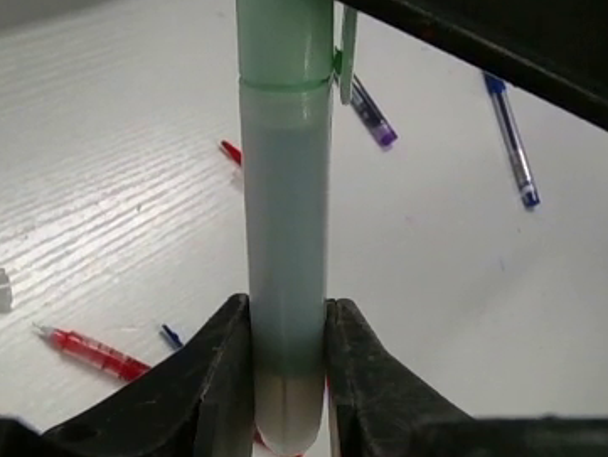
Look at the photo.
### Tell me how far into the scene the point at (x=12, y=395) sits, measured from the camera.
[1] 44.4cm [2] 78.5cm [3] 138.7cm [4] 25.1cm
4

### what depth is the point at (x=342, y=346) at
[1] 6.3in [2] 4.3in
2

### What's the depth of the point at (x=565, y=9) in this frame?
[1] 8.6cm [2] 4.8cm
1

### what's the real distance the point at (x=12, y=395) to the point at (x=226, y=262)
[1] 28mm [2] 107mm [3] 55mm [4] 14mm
2

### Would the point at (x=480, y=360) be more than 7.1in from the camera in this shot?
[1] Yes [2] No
1

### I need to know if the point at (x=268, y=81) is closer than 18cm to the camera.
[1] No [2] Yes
2

